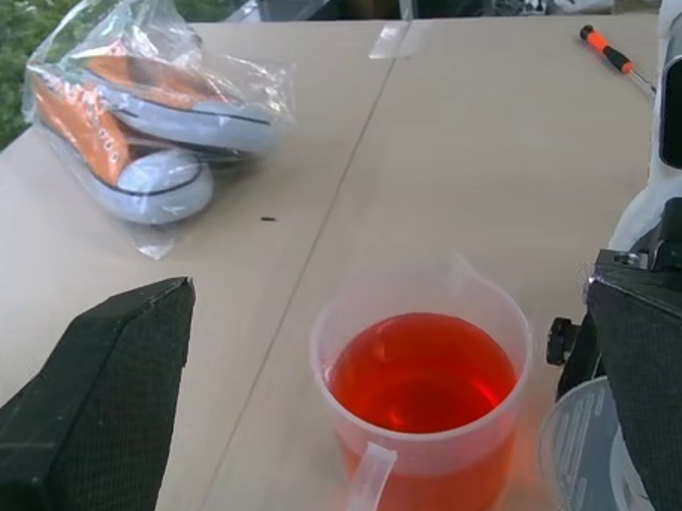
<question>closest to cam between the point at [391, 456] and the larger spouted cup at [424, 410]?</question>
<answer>Closer: the point at [391, 456]</answer>
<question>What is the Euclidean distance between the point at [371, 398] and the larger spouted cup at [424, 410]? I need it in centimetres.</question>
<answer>Around 2.3 cm, point to point.</answer>
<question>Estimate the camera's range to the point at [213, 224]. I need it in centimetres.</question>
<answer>Close to 43.9 cm.</answer>
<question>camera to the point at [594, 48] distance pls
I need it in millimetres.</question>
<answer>It's about 542 mm away.</answer>
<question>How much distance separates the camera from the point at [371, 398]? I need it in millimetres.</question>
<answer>Roughly 263 mm from the viewpoint.</answer>
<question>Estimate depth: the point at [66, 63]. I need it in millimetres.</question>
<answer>It's 490 mm away.</answer>
